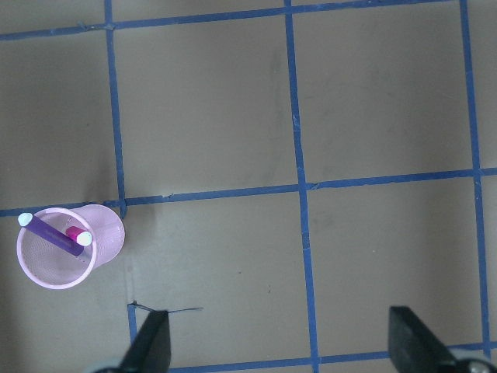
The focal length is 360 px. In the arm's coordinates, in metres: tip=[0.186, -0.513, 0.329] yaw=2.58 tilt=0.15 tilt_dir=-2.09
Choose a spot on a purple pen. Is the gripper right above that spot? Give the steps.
Purple pen: pixel (28, 221)
Where the gripper would land: (262, 238)
Error right in the image ≈ -0.247 m
Error up in the image ≈ 0.037 m
Image right, in the arm's axes = (cos(yaw), sin(yaw)) = (cos(2.58), sin(2.58)) = (-0.846, 0.533)
Image up, in the arm's axes = (-sin(yaw), cos(yaw)) = (-0.533, -0.846)
Move = error right * image right + error up * image up = -0.247 * (-0.846, 0.533) + 0.037 * (-0.533, -0.846) = (0.189, -0.163) m
Goal = tip + move = (0.186, -0.513) + (0.189, -0.163) = (0.375, -0.676) m
Length of the move = sqrt(0.189^2 + (-0.163)^2) = 0.250 m
Lined up (within 0.02 m)? 0.250 >= 0.02, so no
